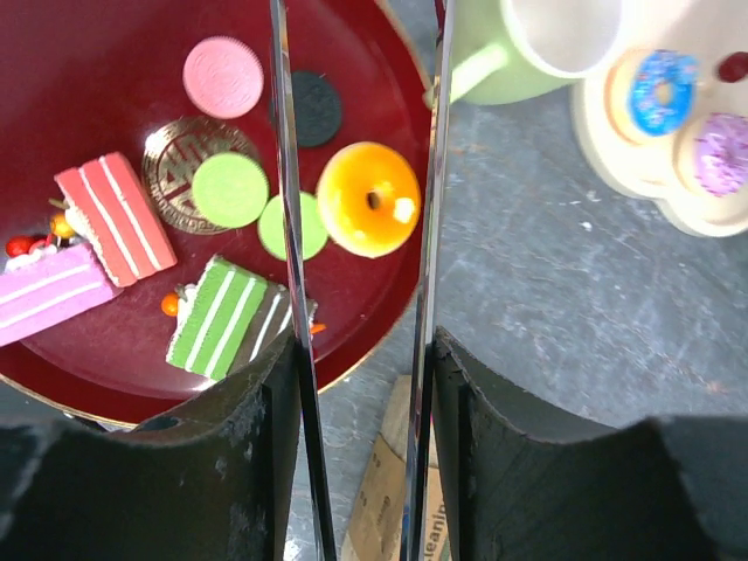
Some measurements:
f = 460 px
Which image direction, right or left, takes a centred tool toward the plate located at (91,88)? Left
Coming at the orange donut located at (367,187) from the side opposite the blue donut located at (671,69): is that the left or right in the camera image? Left
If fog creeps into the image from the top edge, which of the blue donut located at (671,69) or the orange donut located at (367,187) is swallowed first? The blue donut
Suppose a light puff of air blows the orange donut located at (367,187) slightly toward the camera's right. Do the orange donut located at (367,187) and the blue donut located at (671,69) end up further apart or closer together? Closer together
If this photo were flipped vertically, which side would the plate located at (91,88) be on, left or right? Left
